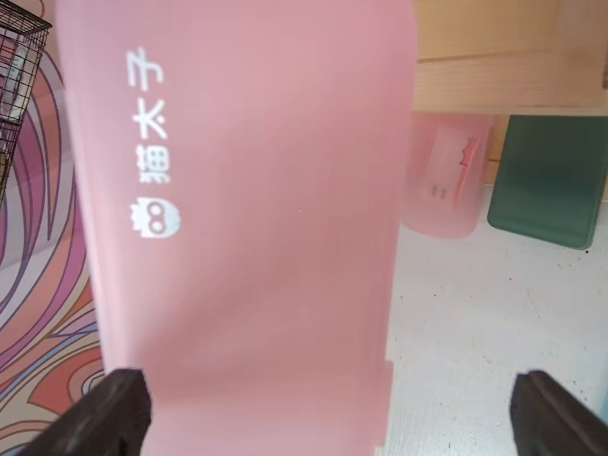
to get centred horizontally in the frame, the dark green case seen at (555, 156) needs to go left.
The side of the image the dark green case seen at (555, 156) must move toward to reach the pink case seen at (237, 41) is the left.
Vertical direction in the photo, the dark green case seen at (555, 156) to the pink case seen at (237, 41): up.
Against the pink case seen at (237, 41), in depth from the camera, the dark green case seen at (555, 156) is farther.
